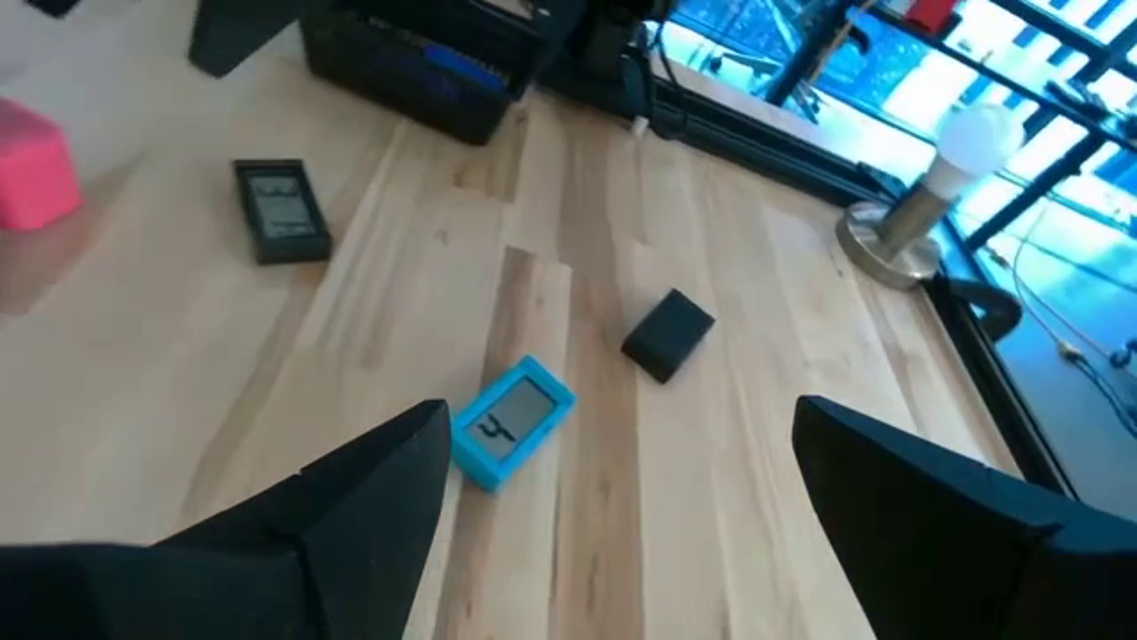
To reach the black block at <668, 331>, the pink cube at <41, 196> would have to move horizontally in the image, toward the right.
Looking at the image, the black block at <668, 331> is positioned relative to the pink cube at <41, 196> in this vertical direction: down.
